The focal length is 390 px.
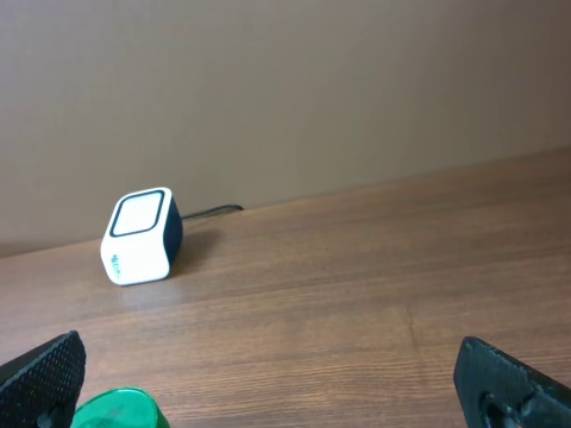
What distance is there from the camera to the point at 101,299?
49.8 centimetres

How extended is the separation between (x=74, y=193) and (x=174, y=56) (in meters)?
0.298

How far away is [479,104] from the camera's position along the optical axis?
1.862 ft

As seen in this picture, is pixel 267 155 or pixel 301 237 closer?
pixel 301 237

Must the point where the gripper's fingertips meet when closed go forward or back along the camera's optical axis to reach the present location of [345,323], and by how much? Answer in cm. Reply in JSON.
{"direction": "forward", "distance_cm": 26.9}

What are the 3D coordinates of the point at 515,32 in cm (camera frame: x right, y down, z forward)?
(30.8, -24.3, 52.3)

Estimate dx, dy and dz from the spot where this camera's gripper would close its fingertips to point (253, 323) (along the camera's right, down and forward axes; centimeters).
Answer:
(-2.8, 7.7, 29.6)

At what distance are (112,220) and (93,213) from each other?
167mm

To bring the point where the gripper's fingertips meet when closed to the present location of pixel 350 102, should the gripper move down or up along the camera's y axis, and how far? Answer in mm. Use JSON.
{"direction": "up", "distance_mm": 198}

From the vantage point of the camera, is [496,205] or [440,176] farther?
[440,176]

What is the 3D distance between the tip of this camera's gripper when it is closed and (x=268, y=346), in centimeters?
27.8

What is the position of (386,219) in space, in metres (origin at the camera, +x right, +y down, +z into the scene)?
(0.134, 0.007, 0.521)

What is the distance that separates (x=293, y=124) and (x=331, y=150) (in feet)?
0.238

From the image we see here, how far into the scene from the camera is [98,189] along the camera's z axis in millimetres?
643

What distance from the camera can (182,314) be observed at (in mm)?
431

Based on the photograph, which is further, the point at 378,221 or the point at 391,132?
the point at 391,132

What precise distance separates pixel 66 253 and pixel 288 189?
1.316ft

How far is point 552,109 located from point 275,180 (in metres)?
0.419

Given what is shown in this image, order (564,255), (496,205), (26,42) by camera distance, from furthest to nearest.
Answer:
(26,42) > (496,205) > (564,255)

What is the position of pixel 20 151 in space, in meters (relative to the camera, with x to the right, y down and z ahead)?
(-0.436, -0.103, 0.613)

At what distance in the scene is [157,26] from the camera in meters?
0.523

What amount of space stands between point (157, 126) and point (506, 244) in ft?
1.627

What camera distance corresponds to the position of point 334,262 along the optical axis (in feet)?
1.503

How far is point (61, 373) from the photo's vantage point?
0.272 feet

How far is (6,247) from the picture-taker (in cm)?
70.2

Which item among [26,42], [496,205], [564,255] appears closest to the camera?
[564,255]

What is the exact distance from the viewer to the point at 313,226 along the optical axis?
54.4 cm
